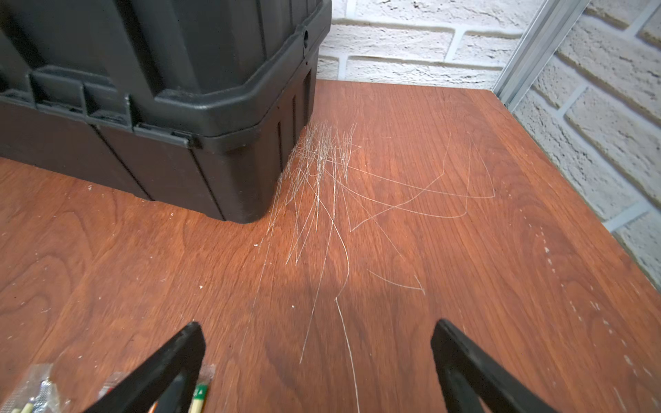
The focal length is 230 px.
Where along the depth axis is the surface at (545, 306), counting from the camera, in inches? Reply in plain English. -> Relative to the camera, the surface at (545, 306) sits at a depth of 6.8 in.
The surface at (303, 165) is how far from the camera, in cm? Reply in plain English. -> The range from the camera to the surface at (303, 165) is 24.4 cm.
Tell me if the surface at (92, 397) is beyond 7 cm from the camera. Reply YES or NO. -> YES
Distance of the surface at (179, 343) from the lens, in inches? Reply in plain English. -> Measured from the camera, the surface at (179, 343) is 3.0 in away.
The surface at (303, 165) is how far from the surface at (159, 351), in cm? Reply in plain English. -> Measured point to point, the surface at (159, 351) and the surface at (303, 165) are 19.2 cm apart.
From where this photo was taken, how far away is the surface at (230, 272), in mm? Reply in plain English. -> The estimated depth of the surface at (230, 272) from the camera is 171 mm.
